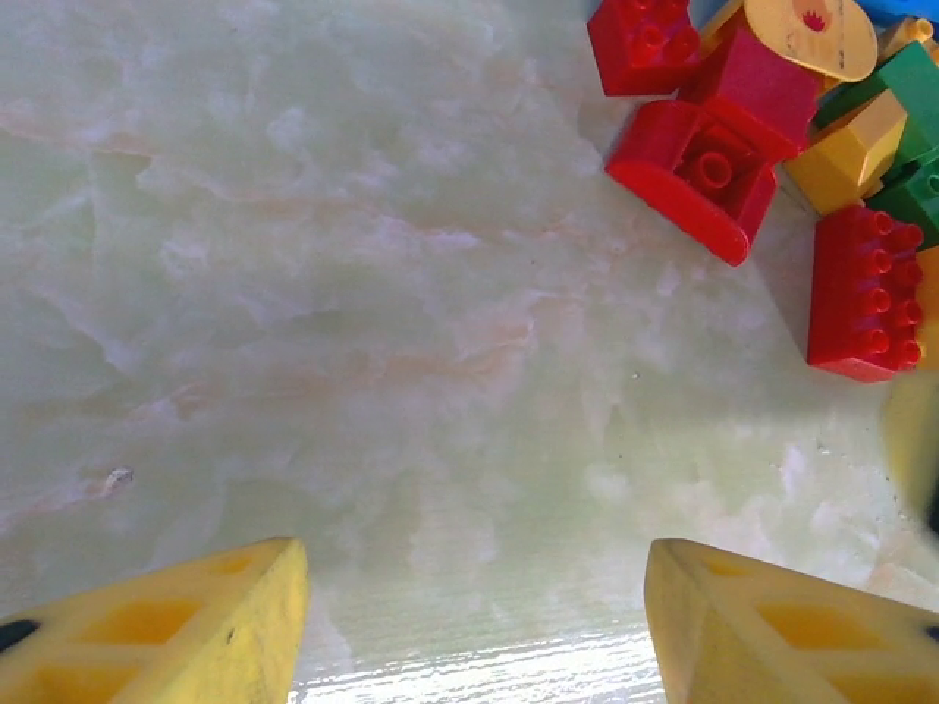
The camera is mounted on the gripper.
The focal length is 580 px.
The longest visible dimension of the red lego at pixel column 869, row 275 is 6.6 cm.
The 3D distance between the red lego at pixel column 869, row 275 and the yellow brick at pixel column 853, row 153 comes to 4.7 cm.
The depth of the yellow brick at pixel column 853, row 153 is 21.7 cm.
